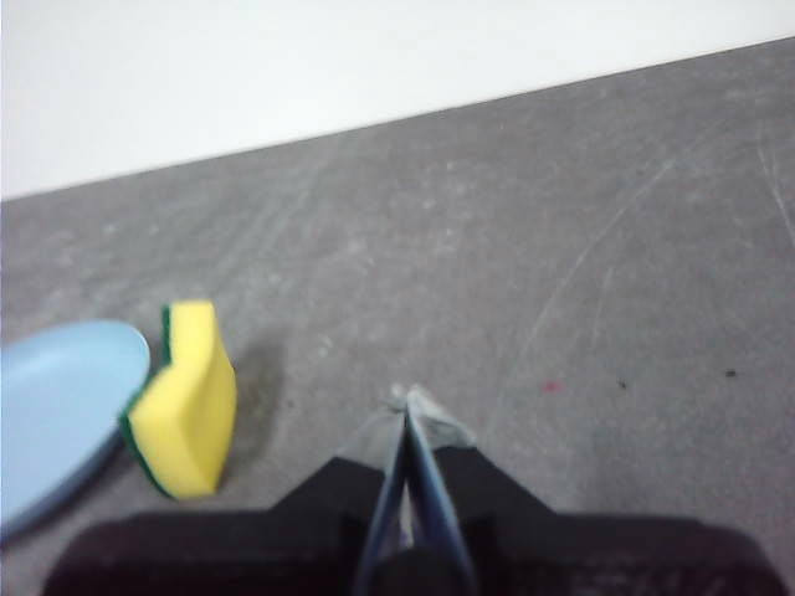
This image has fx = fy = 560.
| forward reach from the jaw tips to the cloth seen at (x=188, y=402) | 13 centimeters |
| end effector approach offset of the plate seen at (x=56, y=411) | 22 centimeters |
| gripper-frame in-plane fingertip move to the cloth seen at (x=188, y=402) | left: 11 centimeters, down: 8 centimeters |
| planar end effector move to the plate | left: 24 centimeters, down: 14 centimeters |
